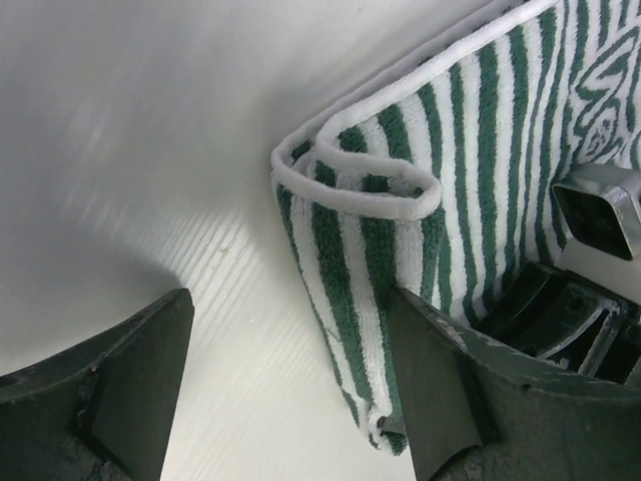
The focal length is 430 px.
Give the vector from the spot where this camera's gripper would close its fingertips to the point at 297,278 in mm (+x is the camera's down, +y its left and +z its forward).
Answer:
(-3, -2, 37)

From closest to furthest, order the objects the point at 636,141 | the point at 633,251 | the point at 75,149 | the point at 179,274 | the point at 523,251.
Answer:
1. the point at 75,149
2. the point at 179,274
3. the point at 633,251
4. the point at 523,251
5. the point at 636,141

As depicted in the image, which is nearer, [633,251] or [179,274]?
[179,274]

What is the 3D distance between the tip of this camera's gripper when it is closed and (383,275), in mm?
35

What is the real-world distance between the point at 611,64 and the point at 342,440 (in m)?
0.264

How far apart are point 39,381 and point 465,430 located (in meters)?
0.077

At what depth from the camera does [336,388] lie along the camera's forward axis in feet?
0.796

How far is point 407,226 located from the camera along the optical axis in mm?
141

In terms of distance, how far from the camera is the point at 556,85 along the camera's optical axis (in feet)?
0.703

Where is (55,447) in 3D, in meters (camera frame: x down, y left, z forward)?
(0.031, 0.039, 0.061)

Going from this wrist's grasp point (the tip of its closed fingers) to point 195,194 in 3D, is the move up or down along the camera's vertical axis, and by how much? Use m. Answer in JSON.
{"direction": "up", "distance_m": 0.034}

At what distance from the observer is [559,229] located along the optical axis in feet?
0.874

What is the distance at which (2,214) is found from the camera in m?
0.105

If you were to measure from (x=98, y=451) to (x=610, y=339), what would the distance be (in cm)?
22.4

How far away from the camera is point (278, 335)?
19.3cm

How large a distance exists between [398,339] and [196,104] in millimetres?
93

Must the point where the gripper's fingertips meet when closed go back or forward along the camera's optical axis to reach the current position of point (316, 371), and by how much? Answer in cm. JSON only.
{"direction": "forward", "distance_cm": 7.5}

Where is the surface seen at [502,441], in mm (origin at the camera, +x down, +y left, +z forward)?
(32, -29, 70)

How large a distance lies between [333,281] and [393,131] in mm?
60

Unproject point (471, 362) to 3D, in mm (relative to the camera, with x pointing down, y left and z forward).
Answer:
(23, -29, 84)

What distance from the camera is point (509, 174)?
218mm

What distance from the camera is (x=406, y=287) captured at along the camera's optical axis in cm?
15.6

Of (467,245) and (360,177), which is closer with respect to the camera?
(360,177)

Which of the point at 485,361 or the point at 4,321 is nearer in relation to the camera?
the point at 485,361

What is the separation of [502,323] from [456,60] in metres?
0.145

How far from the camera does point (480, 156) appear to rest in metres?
0.201

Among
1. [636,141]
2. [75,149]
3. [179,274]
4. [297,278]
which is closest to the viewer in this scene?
[75,149]
